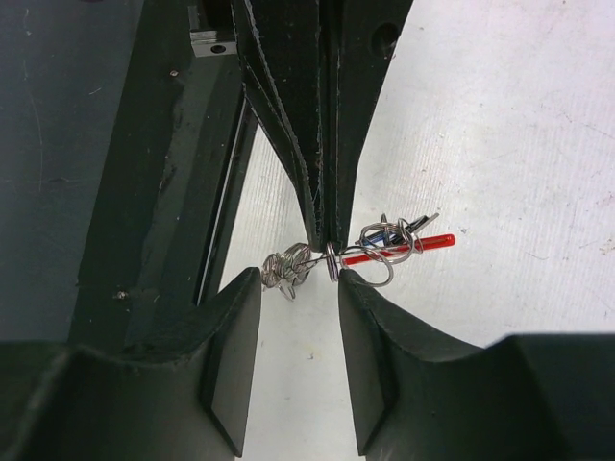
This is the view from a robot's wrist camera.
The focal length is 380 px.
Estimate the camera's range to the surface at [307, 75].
0.107 m
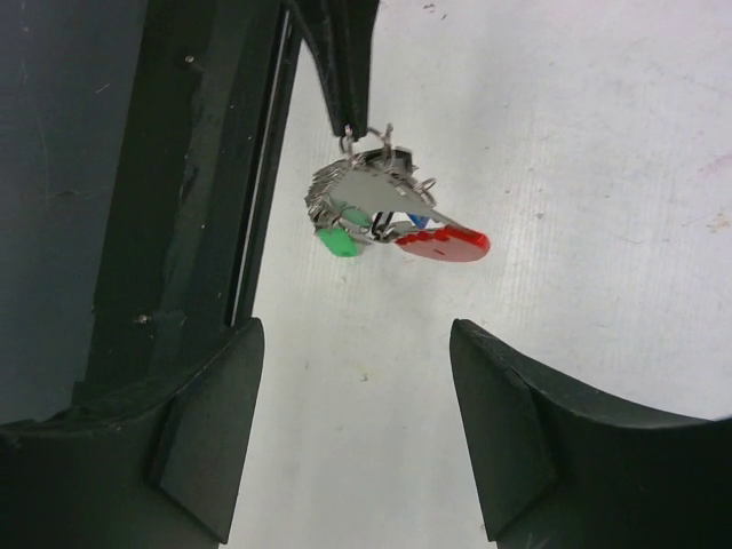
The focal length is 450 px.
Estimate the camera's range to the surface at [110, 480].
0.059 m
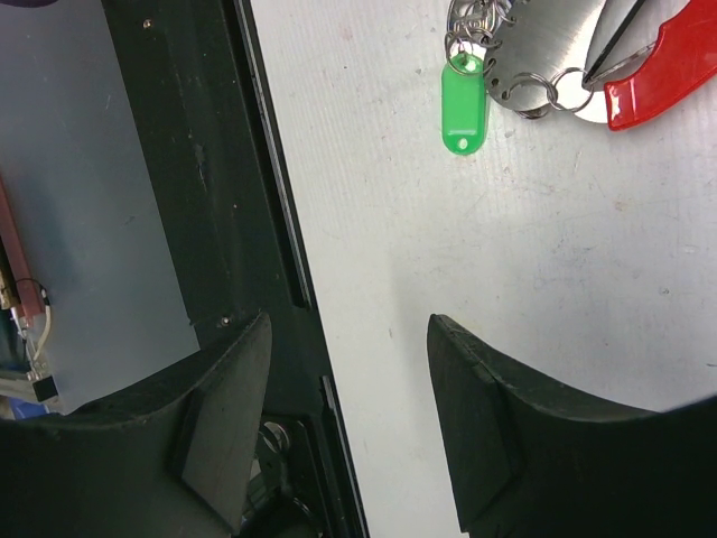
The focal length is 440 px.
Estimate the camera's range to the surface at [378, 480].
0.327 m
